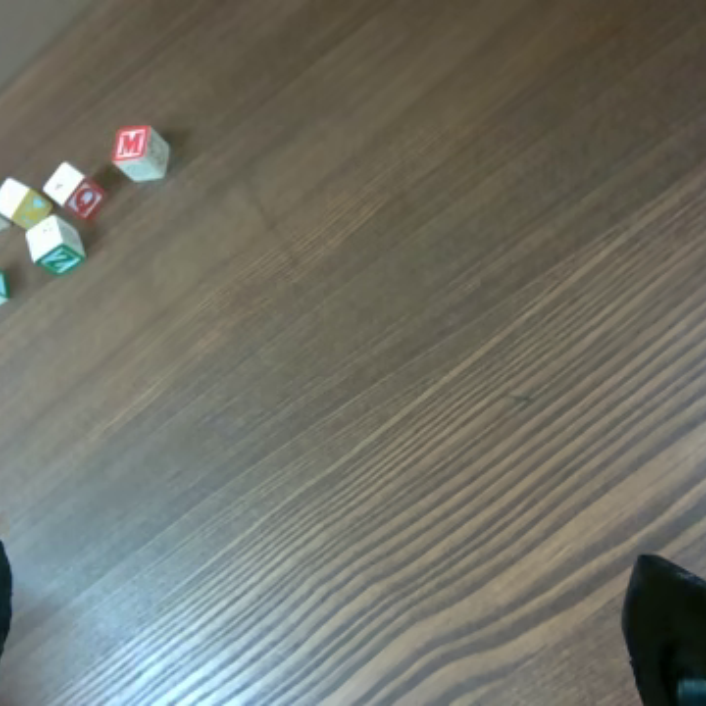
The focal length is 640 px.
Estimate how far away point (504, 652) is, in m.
0.335
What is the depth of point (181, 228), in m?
0.494
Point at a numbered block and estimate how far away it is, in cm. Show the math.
Pixel: (142, 150)
Edge pixels: (112, 153), (169, 153)
Size in the image = 169 - 112 = 57 px
Actual size ~ 4.4 cm
Depth = focal length * actual size / size in the image = 640 * 4.4 / 57 = 49.4 cm
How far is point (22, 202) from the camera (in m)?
0.523
